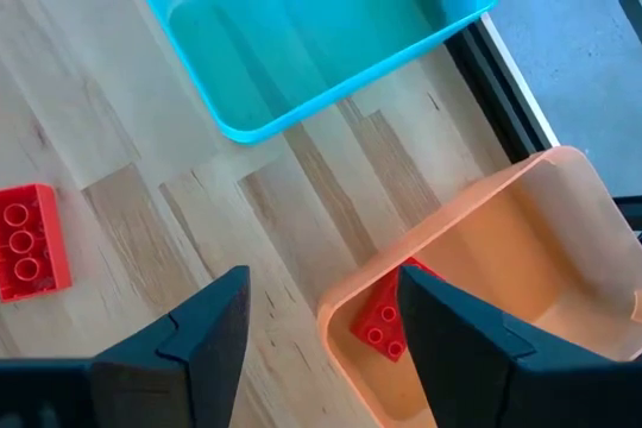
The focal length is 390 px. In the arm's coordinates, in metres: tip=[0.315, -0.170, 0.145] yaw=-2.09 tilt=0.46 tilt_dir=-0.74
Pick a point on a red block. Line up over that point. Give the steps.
Red block: pixel (385, 321)
Spot straight below the gripper: (283, 262)
Gap right in the picture ≈ 0.063 m
Gap up in the picture ≈ -0.036 m
Picture right, in the arm's axes = (cos(yaw), sin(yaw)) = (cos(-2.09), sin(-2.09)) = (-0.496, -0.868)
Picture up, in the arm's axes = (-sin(yaw), cos(yaw)) = (0.868, -0.496)
Move = gap right × picture right + gap up × picture up = 0.063 × (-0.496, -0.868) + (-0.036) × (0.868, -0.496) = (-0.062, -0.037) m
Goal = tip + move = (0.315, -0.170) + (-0.062, -0.037) = (0.253, -0.207) m
Distance to move = √((-0.062)² + (-0.037)²) = 0.072 m
Lined up before the move (within 0.02 m)? 0.072 ≥ 0.02, so no
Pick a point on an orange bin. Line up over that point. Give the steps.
Orange bin: pixel (522, 239)
Spot straight below the gripper: (283, 262)
Gap right in the picture ≈ 0.178 m
Gap up in the picture ≈ 0.017 m
Picture right, in the arm's axes = (cos(yaw), sin(yaw)) = (cos(-2.09), sin(-2.09)) = (-0.496, -0.868)
Picture up, in the arm's axes = (-sin(yaw), cos(yaw)) = (0.868, -0.496)
Move = gap right × picture right + gap up × picture up = 0.178 × (-0.496, -0.868) + 0.017 × (0.868, -0.496) = (-0.074, -0.163) m
Goal = tip + move = (0.315, -0.170) + (-0.074, -0.163) = (0.241, -0.333) m
Distance to move = √((-0.074)² + (-0.163)²) = 0.179 m
Lined up before the move (within 0.02 m)? 0.179 ≥ 0.02, so no
